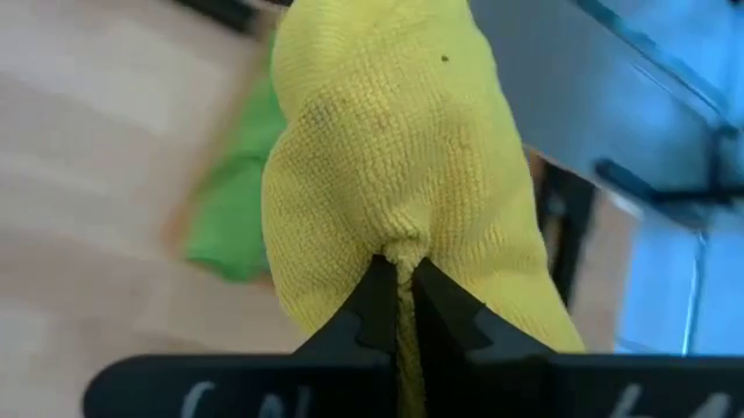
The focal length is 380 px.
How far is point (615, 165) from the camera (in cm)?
171.1
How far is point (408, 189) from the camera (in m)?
0.098
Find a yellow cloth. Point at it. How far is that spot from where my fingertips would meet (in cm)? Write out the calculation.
Where the fingertips would meet: at (410, 274), depth ≈ 10.9 cm
Yellow cloth: at (396, 175), depth ≈ 9.6 cm
Ahead = object depth - fingertip depth = 9.6 - 10.9 = -1.3 cm
Right of the fingertips ≈ -0.5 cm
Down from the fingertips ≈ -2.7 cm
Total distance = sqrt(ahead^2 + right^2 + down^2) = sqrt((-1.3)^2 + (-0.5)^2 + (-2.7)^2) = 3.0 cm
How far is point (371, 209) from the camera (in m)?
0.098
